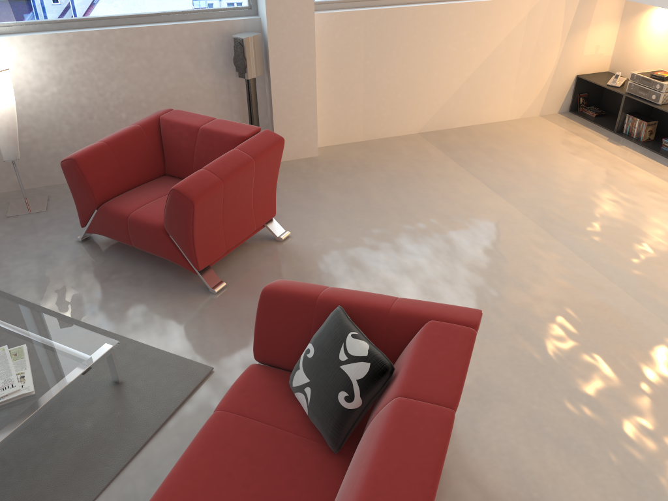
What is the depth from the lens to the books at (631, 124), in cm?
568.2
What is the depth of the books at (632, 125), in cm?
565.8
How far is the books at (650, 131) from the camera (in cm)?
550.2
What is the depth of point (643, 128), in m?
5.558
